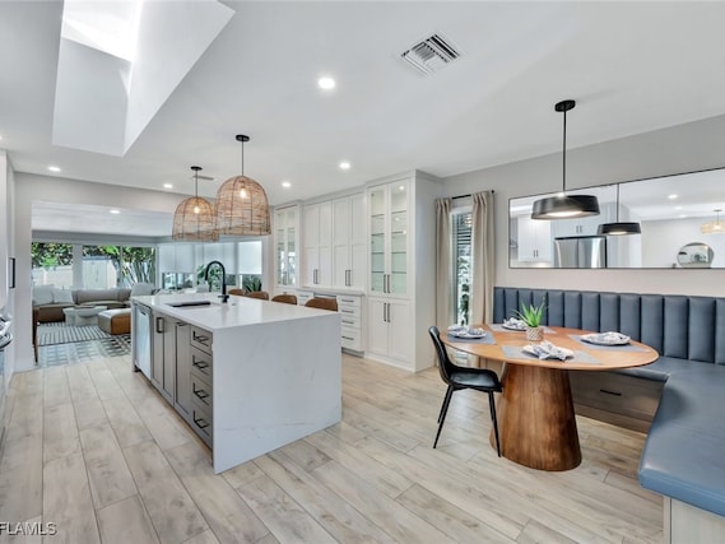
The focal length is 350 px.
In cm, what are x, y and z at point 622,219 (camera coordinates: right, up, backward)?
(240, 48, -310)

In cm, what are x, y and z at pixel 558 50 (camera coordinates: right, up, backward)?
(111, 125, -191)

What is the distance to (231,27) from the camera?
179 cm

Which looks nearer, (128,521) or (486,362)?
(128,521)

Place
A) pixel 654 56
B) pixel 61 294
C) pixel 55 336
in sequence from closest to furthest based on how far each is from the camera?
pixel 654 56 < pixel 55 336 < pixel 61 294

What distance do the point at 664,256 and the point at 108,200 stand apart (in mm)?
6734

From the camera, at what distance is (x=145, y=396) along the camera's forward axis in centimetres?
343

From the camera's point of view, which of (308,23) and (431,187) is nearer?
(308,23)

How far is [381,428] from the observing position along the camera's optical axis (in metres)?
2.75

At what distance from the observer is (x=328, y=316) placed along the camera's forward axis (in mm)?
2765

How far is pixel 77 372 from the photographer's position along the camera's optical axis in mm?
4222

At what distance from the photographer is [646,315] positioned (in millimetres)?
2894

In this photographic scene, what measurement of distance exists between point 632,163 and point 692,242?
85 centimetres

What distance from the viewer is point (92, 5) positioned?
246cm

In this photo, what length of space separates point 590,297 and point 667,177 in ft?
3.93

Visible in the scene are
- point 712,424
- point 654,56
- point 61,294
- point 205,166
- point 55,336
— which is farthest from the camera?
point 61,294

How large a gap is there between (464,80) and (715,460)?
2312 millimetres

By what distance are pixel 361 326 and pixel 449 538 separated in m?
3.26

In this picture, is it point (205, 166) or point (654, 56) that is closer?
point (654, 56)

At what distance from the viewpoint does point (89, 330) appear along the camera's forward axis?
22.6 ft

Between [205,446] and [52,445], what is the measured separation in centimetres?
109

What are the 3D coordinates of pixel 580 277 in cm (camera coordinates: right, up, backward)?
(219, -5, -339)

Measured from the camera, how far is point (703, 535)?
4.00ft
